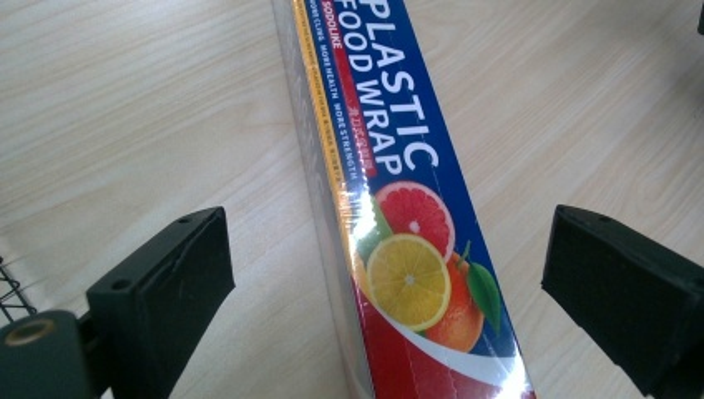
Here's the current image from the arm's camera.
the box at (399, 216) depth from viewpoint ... 13 cm.
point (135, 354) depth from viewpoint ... 6 cm.
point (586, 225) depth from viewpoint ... 8 cm.
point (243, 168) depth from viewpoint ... 18 cm.
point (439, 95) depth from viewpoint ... 22 cm.
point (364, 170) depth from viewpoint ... 13 cm.
